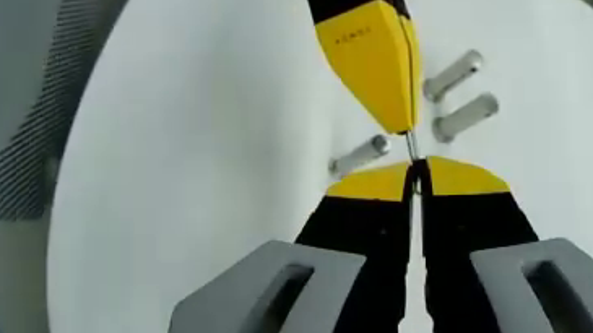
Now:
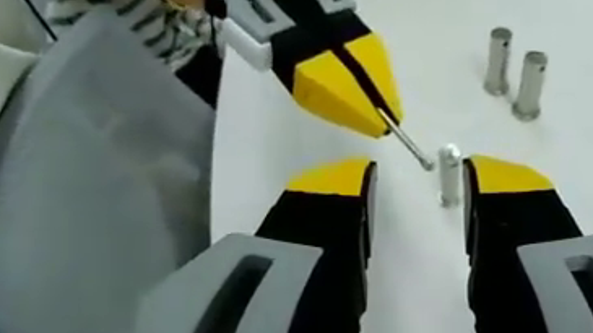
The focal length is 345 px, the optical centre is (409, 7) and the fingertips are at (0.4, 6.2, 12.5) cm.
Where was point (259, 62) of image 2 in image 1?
out of view
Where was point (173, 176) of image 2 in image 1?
out of view
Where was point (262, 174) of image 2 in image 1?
[188, 30]
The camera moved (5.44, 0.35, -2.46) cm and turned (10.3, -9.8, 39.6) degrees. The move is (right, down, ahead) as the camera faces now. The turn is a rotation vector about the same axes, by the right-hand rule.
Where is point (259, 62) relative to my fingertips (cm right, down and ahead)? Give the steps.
Match in image 1: out of view, so can't triangulate
Depth ~ 15.4 cm
Right of the camera ~ -7.3 cm
Down from the camera ~ 2.7 cm
Offset = (right, down, depth) - fingertips = (-7.3, 2.7, 15.4) - (0.4, 6.2, 12.5) = (-7.7, -3.5, 2.9) cm
If I closed now, would that point be between the fingertips? no
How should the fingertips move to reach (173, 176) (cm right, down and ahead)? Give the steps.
Match in image 1: out of view, so can't triangulate
Depth ~ 22.6 cm
Right of the camera ~ -21.1 cm
Down from the camera ~ 15.1 cm
Offset = (right, down, depth) - fingertips = (-21.1, 15.1, 22.6) - (0.4, 6.2, 12.5) = (-21.5, 8.9, 10.1) cm
If I closed now, would that point be between the fingertips? no
